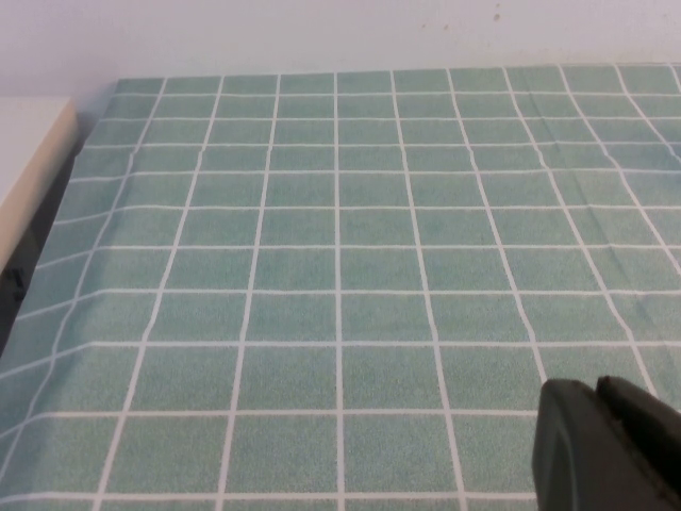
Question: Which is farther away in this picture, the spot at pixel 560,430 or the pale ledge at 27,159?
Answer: The pale ledge at 27,159.

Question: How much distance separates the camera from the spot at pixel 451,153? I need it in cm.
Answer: 47.3 centimetres.

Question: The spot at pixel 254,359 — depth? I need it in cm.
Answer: 32.3 centimetres.

